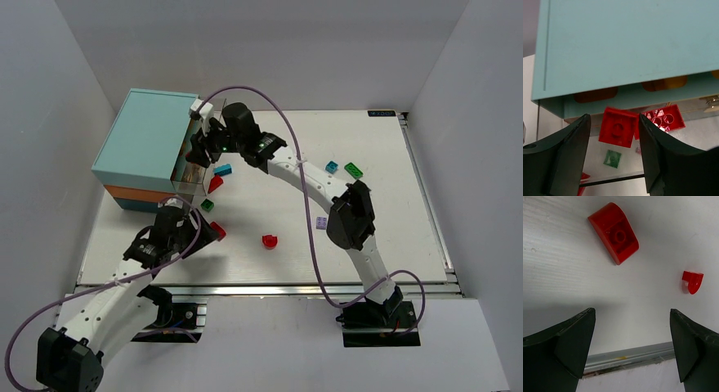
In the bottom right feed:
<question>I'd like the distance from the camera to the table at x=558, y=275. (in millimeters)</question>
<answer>175 millimeters</answer>
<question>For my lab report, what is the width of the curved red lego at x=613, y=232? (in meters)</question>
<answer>0.036 meters</answer>
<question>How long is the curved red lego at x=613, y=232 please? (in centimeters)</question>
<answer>5.9 centimeters</answer>
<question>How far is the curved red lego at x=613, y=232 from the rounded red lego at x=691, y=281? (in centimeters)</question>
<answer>16.7 centimeters</answer>
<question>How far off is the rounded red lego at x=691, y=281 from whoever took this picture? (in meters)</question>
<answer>0.283 meters</answer>
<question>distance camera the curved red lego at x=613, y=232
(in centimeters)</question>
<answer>17.4 centimeters</answer>
